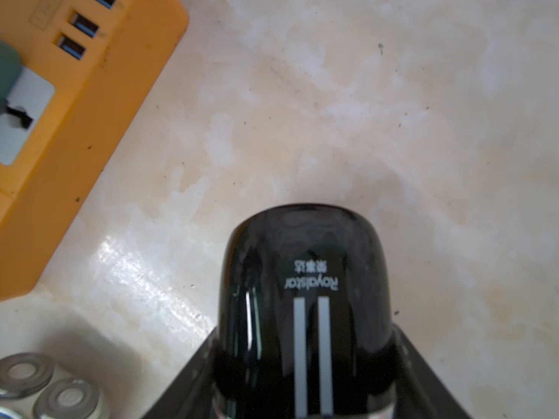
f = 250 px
What is the two-direction offset between the gripper axis and the orange power strip at (95, 34)?
1) right: 81 millimeters, then down: 97 millimeters 2) left: 81 millimeters, then down: 97 millimeters 3) left: 81 millimeters, then up: 97 millimeters 4) right: 81 millimeters, then up: 97 millimeters
3
remaining end effector advance to the orange power strip at (95, 34)?
1) 80 millimeters 2) 51 millimeters
2
